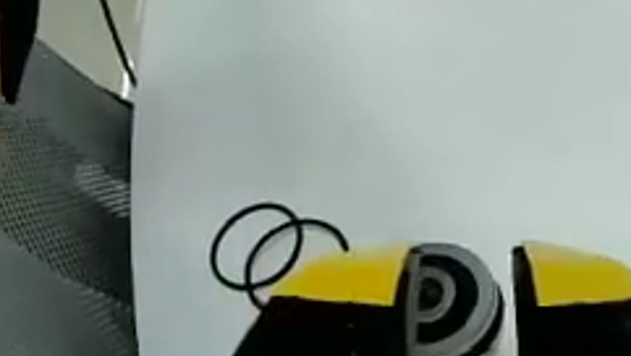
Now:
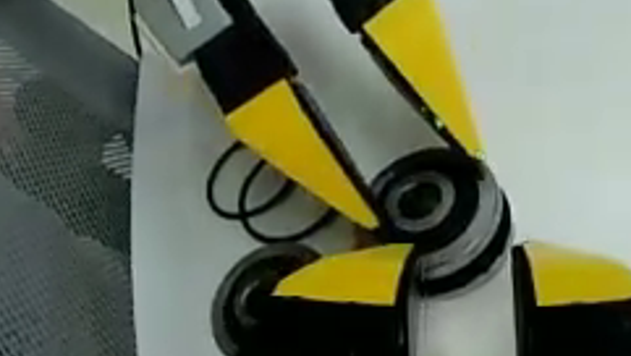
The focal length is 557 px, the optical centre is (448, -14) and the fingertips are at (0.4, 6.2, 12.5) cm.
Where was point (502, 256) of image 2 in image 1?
[499, 330]
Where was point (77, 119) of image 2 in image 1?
[71, 168]
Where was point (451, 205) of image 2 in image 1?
[453, 299]
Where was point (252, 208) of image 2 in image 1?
[258, 279]
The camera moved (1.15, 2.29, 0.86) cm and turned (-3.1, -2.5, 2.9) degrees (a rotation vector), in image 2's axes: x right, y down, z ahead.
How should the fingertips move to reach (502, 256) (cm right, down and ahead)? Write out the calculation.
In image 1: (499, 330)
Lens distortion: too large to triangulate
Depth ≈ 13.7 cm
Right of the camera ≈ 1.4 cm
Down from the camera ≈ 7.3 cm
Offset = (right, down, depth) - fingertips = (1.4, 7.3, 13.7) - (0.4, 6.2, 12.5) = (1.0, 1.1, 1.2) cm
Is that point where the fingertips would close? maybe
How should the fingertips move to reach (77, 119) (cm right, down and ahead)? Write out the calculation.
In image 1: (71, 168)
Lens distortion: too large to triangulate
Depth ≈ 25.6 cm
Right of the camera ≈ -20.9 cm
Down from the camera ≈ 7.4 cm
Offset = (right, down, depth) - fingertips = (-20.9, 7.4, 25.6) - (0.4, 6.2, 12.5) = (-21.3, 1.2, 13.1) cm
Is that point where the fingertips would close? no
